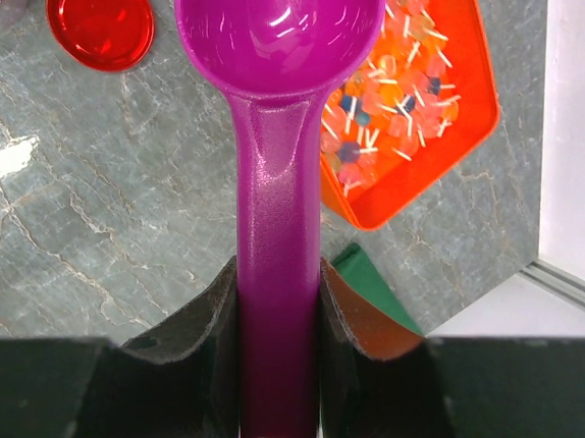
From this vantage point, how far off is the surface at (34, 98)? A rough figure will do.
roughly 27cm

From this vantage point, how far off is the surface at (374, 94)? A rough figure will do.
roughly 37cm

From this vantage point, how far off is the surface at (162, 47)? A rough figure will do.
roughly 29cm

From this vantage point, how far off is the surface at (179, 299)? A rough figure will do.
roughly 38cm

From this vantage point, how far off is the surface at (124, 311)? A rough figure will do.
roughly 36cm

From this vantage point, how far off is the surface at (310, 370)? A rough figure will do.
roughly 11cm

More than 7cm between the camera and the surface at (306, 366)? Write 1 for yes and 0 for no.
1

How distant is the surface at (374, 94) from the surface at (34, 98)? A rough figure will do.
roughly 28cm

